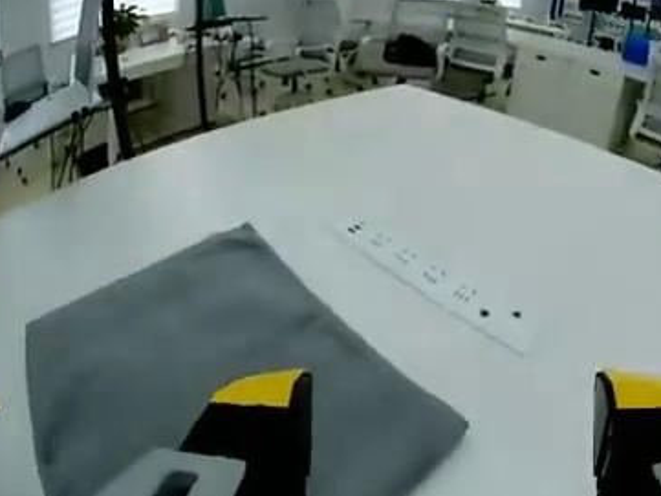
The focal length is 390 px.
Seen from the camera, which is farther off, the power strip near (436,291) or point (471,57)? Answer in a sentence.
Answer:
Checking the power strip near (436,291) against point (471,57), the farther from the camera turns out to be point (471,57).
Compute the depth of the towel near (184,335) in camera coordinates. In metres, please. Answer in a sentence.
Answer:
Looking through the camera, the towel near (184,335) is about 0.373m away.
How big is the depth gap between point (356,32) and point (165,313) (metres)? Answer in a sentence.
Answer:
The depth of point (356,32) minus the depth of point (165,313) comes out to 2.935m.
